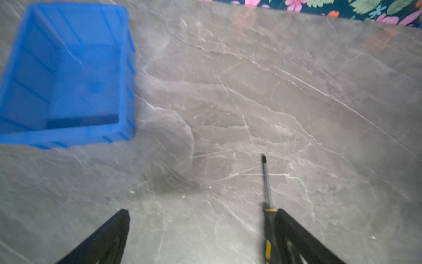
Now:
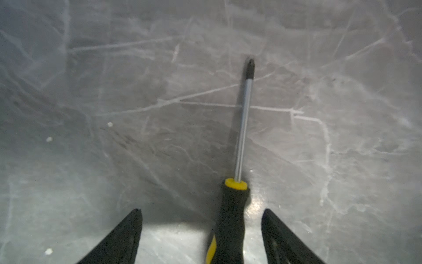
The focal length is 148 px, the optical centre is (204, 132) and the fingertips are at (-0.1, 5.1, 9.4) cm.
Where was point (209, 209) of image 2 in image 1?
[260, 229]
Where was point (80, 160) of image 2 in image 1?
[197, 206]
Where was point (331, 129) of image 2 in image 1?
[304, 181]
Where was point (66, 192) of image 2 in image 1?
[190, 225]
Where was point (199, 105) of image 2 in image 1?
[246, 175]
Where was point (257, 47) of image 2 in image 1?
[264, 150]
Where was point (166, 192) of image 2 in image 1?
[238, 220]
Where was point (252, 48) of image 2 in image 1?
[262, 150]
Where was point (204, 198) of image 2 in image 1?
[256, 223]
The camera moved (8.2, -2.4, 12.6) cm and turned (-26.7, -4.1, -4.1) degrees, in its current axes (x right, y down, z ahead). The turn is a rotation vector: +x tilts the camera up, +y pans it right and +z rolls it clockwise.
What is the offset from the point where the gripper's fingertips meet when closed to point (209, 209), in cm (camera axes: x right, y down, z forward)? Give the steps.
In image 1: (260, 229)
Lens distortion: small, but non-square pixels can throw off triangulation
Depth ~ 10.3 cm
Right of the camera ~ 0.3 cm
Down from the camera ~ 5.0 cm
Offset = (right, down, depth) - fingertips = (0.3, 5.0, 10.3) - (-0.1, 5.1, 9.4) = (0.4, -0.1, 0.9) cm
Is that point where the fingertips would close? maybe
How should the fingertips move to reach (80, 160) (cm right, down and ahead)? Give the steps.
In image 1: (197, 206)
Lens distortion: small
Corrected for the turn = (197, 206) rotated by (26.7, 4.1, 4.1) degrees = (206, 131)
Parallax in x = 206 - 80 = 126 px
Pixels from centre = 206 - 204 = 2 px
Depth = (focal length * move right - pixels from centre * move ahead) / parallax = (148 * 8.2 - 2 * 12.6) / 126 = (1213.6 - 25.2) / 126 = 1188.4 / 126 = 9.4 cm
Right of the camera ~ -7.9 cm
Down from the camera ~ 1.6 cm
Offset = (right, down, depth) - fingertips = (-7.9, 1.6, 9.4) - (-0.1, 5.1, 9.4) = (-7.8, -3.5, 0.0) cm
Is that point where the fingertips would close? no
